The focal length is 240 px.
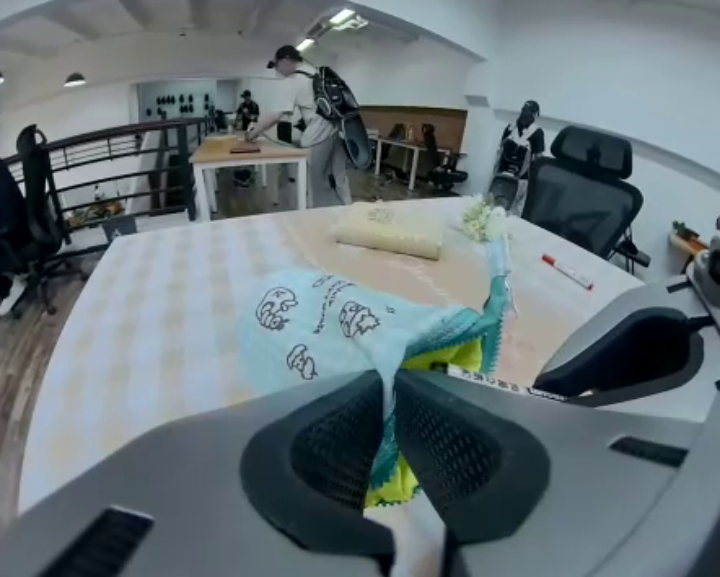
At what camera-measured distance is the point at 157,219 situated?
6.964ft

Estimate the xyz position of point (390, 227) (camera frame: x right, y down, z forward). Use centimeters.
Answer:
(6.3, -13.0, 50.8)

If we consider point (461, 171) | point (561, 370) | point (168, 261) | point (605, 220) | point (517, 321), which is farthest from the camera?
point (461, 171)

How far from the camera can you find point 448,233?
60.9 cm

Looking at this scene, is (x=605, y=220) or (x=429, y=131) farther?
(x=429, y=131)

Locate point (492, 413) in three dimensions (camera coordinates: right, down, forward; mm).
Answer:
(41, 41, 69)

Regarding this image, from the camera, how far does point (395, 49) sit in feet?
11.821

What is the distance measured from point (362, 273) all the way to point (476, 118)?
157.95 inches

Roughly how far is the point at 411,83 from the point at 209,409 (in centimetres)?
538.7

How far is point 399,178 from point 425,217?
4.250m

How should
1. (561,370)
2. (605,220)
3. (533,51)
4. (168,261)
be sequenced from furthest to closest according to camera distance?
(533,51) → (605,220) → (168,261) → (561,370)

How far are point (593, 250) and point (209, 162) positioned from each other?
7.311 feet

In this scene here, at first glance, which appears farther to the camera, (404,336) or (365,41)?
(365,41)

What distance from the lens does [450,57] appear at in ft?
9.297

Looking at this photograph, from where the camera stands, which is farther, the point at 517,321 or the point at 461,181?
the point at 461,181

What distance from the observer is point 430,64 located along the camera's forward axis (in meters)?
3.174

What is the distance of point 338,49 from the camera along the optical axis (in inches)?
179.00

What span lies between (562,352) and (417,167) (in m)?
4.383

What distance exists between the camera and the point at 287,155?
158.2cm

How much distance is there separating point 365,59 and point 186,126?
195.87 inches

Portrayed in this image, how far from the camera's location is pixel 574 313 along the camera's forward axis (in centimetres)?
36.9

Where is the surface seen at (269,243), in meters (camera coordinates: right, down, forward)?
(-0.192, -0.091, 0.502)

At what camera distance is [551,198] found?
2.999ft
